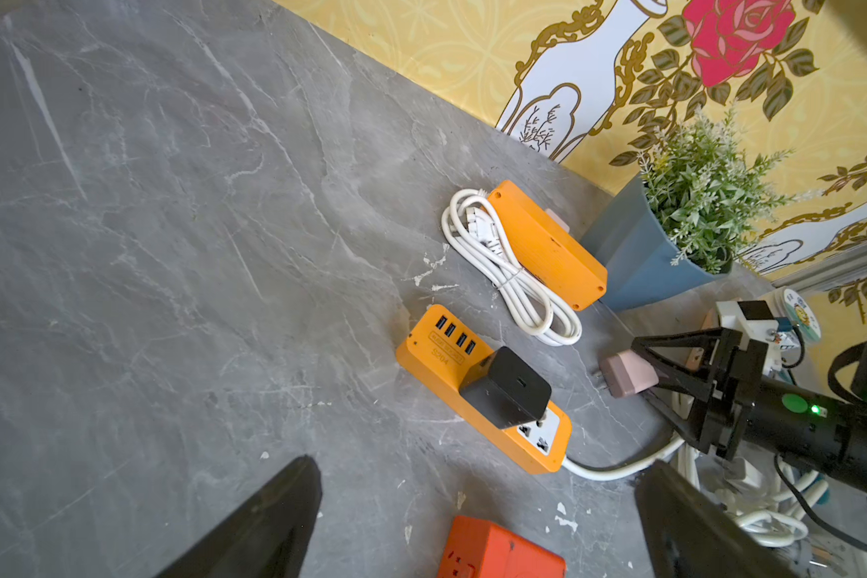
- After a quarter turn counterclockwise, is the power strip at pixel 431,360 above or below the loose plug at pixel 627,373?
- below
- Which side of the power strip at pixel 431,360 is the loose plug at pixel 627,373 on, left or right?
- right
